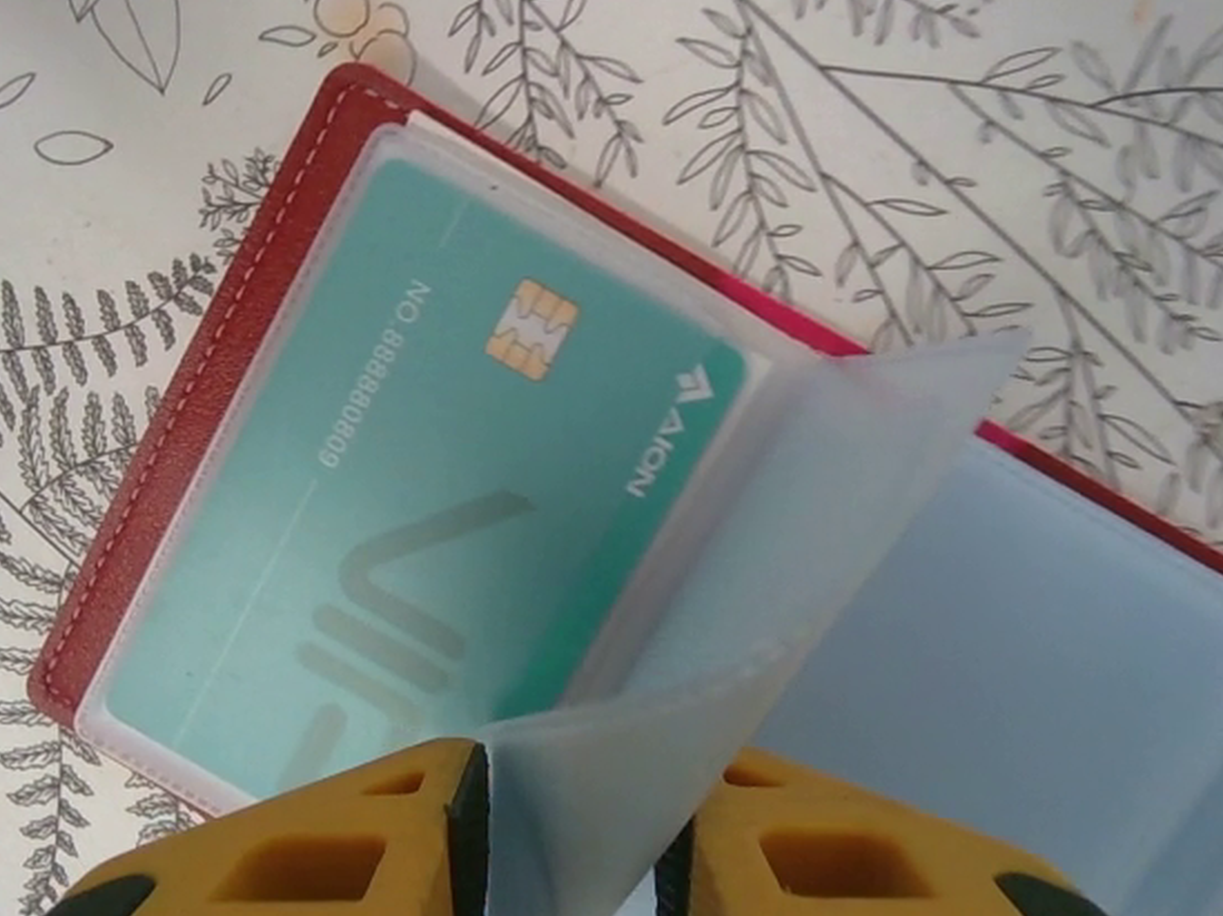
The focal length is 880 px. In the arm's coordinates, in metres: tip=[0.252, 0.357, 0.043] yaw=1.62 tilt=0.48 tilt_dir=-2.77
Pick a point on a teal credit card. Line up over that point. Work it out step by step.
Teal credit card: pixel (477, 422)
Where the gripper would land: (571, 779)
Offset right in the picture ~ -0.016 m
Offset up in the picture ~ 0.039 m
Picture right, in the arm's axes = (cos(yaw), sin(yaw)) = (cos(1.62), sin(1.62)) = (-0.049, 0.999)
Picture up, in the arm's axes = (-sin(yaw), cos(yaw)) = (-0.999, -0.049)
Move = offset right * picture right + offset up * picture up = -0.016 * (-0.049, 0.999) + 0.039 * (-0.999, -0.049) = (-0.038, -0.018) m
Goal = tip + move = (0.252, 0.357) + (-0.038, -0.018) = (0.214, 0.339) m
Length of the move = sqrt((-0.038)**2 + (-0.018)**2) = 0.042 m
Already lined up (within 0.02 m)? 0.042 >= 0.02, so no
